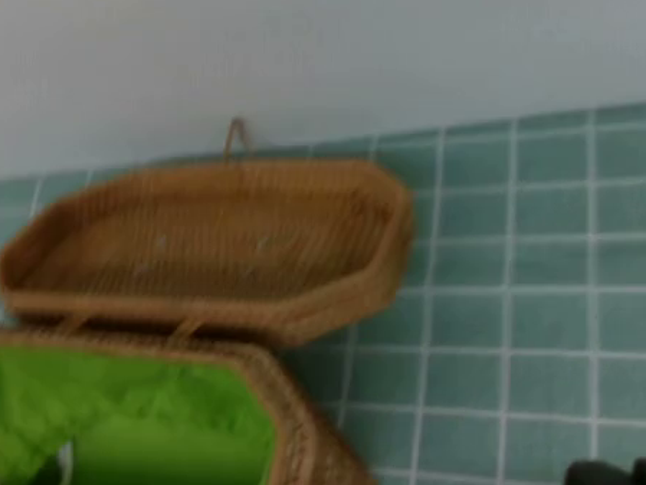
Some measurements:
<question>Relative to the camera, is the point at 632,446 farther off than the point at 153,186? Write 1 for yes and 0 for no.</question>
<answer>0</answer>
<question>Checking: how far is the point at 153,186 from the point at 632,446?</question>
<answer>roughly 39.6 centimeters</answer>
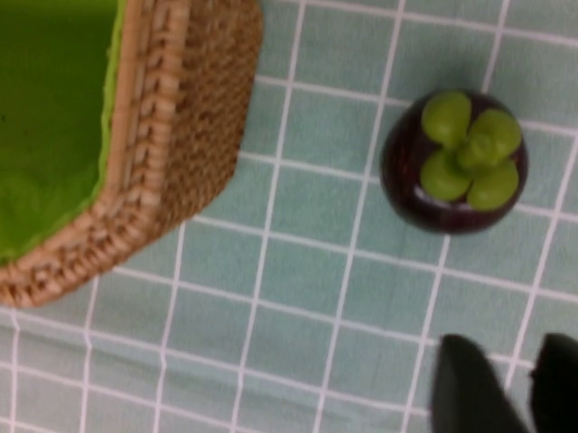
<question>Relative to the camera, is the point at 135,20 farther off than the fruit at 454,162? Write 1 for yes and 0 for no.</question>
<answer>0</answer>
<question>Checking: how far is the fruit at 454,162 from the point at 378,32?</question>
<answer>roughly 8.5 centimeters</answer>
